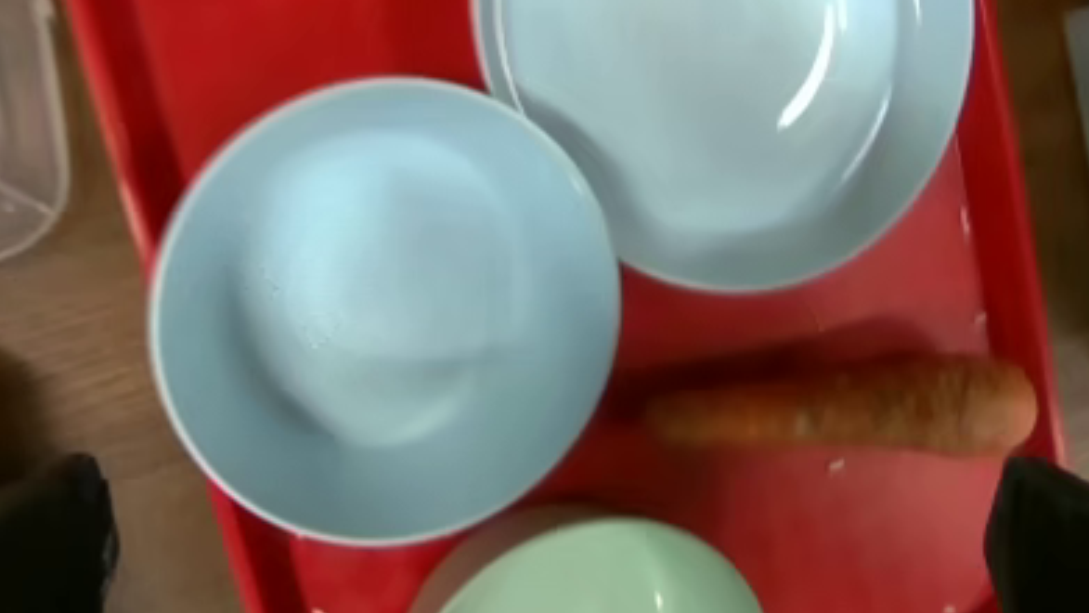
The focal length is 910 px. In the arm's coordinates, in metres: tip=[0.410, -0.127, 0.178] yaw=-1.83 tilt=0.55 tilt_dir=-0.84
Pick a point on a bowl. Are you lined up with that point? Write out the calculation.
Bowl: at (385, 293)
Where the gripper would land: (355, 289)
Error right in the image ≈ 0.009 m
Error up in the image ≈ -0.002 m
Image right, in the arm's axes = (cos(yaw), sin(yaw)) = (cos(-1.83), sin(-1.83)) = (-0.256, -0.967)
Image up, in the arm's axes = (-sin(yaw), cos(yaw)) = (0.967, -0.256)
Move = error right * image right + error up * image up = 0.009 * (-0.256, -0.967) + (-0.002) * (0.967, -0.256) = (-0.004, -0.008) m
New position = tip + move = (0.410, -0.127) + (-0.004, -0.008) = (0.406, -0.135) m
Length of the move = sqrt((-0.004)^2 + (-0.008)^2) = 0.009 m
Lined up (within 0.02 m)? 0.009 < 0.02, so yes
